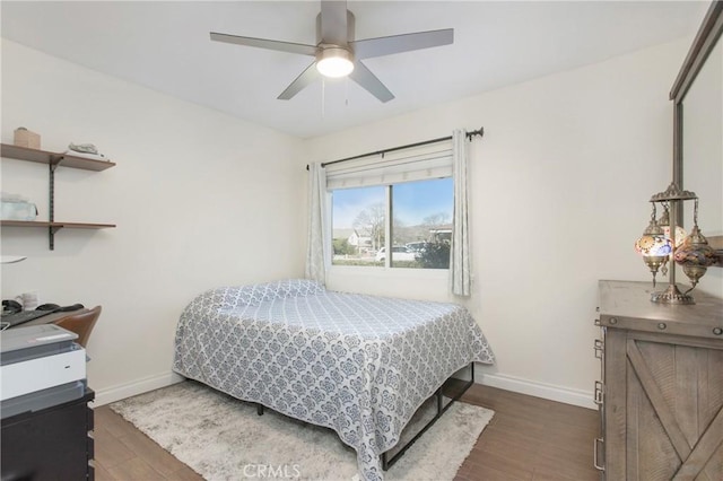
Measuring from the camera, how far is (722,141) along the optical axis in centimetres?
147

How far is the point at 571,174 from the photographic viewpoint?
8.54 ft

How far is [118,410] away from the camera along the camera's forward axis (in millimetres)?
2498

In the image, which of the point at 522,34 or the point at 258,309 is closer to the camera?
the point at 522,34

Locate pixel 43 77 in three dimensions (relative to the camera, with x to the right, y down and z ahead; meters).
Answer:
(-2.24, -1.15, 2.38)

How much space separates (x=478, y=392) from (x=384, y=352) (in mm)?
1448

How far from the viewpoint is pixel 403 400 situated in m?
1.89

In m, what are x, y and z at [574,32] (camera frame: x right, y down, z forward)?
(1.35, -1.32, 2.15)

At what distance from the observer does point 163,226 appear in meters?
2.99

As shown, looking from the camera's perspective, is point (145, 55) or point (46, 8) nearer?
point (46, 8)

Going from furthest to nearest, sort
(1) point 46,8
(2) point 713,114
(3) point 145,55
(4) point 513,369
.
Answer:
(4) point 513,369 → (3) point 145,55 → (1) point 46,8 → (2) point 713,114

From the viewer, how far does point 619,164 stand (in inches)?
95.5

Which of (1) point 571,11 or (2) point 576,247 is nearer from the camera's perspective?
(1) point 571,11

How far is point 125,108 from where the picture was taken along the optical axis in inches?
109

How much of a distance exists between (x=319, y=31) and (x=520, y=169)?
1917 mm

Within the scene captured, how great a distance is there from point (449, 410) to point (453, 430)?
0.28m

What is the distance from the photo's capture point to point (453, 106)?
3162mm

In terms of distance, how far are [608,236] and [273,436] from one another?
2.70 meters

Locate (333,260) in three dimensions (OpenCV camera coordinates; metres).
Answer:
(-0.34, 0.25, 4.21)

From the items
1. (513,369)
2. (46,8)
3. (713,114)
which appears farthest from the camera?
(513,369)

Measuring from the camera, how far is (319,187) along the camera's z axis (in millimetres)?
4035

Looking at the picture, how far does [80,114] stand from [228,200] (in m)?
1.32

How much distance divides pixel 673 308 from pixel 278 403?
2100 mm
